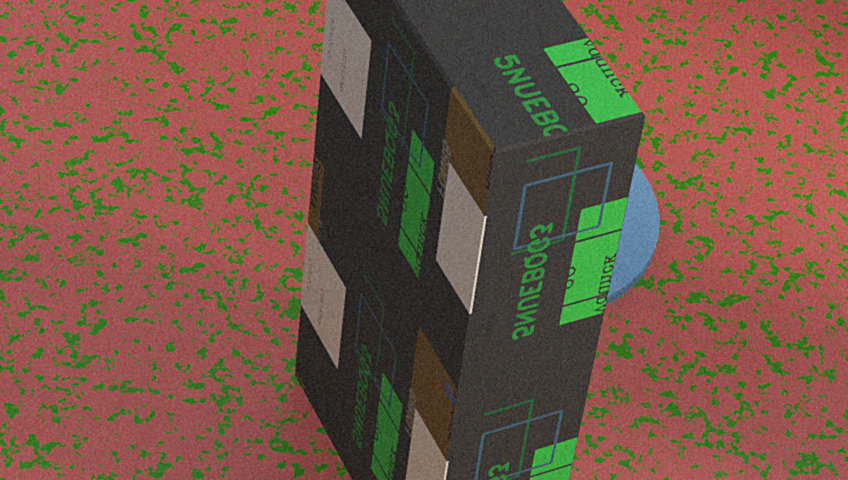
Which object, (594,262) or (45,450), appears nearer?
(594,262)

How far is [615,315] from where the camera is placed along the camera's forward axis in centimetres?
78.8

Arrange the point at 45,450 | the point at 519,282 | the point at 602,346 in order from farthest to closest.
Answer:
the point at 602,346 > the point at 45,450 > the point at 519,282

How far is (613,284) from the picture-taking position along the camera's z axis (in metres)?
0.79

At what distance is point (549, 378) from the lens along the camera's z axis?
65.2 cm

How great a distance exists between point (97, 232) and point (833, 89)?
0.841ft

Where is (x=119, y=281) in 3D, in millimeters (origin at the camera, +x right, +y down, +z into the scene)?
(-92, 13, 779)

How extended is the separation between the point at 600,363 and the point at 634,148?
183 millimetres

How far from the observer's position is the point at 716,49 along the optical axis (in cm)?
88.0

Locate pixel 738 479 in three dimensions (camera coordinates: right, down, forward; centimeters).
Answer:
(9.1, 6.9, 74.7)

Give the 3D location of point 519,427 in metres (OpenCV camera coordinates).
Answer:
(0.025, 0.048, 0.661)

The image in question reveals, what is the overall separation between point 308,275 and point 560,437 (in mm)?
95

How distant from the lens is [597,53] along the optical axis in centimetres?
60.7

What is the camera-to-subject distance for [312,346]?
2.415ft

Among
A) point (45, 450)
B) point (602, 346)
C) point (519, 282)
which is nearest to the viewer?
point (519, 282)

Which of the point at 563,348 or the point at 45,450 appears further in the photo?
the point at 45,450

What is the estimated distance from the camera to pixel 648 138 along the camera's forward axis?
2.774ft

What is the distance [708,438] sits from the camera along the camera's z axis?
2.484ft

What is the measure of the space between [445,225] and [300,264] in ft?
0.59

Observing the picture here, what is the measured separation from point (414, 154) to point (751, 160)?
24.3 cm

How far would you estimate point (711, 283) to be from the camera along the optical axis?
0.80m

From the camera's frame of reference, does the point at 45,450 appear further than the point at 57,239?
No

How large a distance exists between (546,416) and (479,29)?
111 mm
